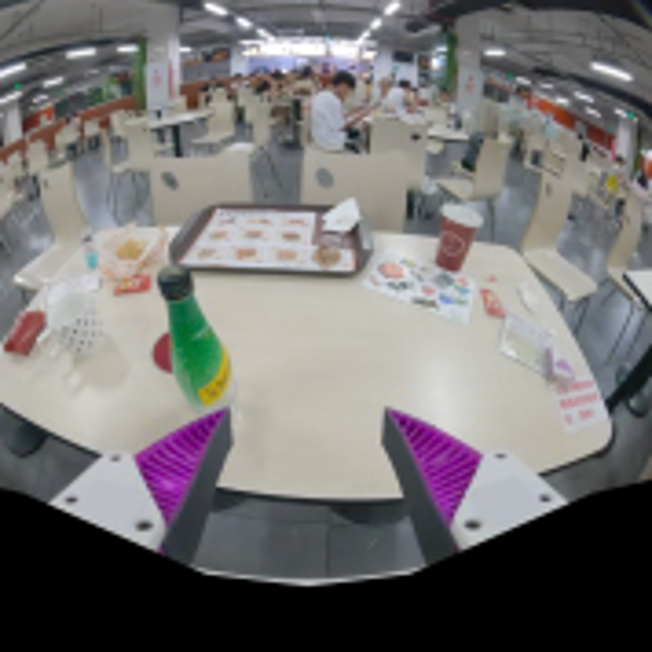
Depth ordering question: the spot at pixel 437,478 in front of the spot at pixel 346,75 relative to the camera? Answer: yes
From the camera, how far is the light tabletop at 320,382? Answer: approx. 451 millimetres
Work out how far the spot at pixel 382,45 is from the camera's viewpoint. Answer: approx. 4635 millimetres
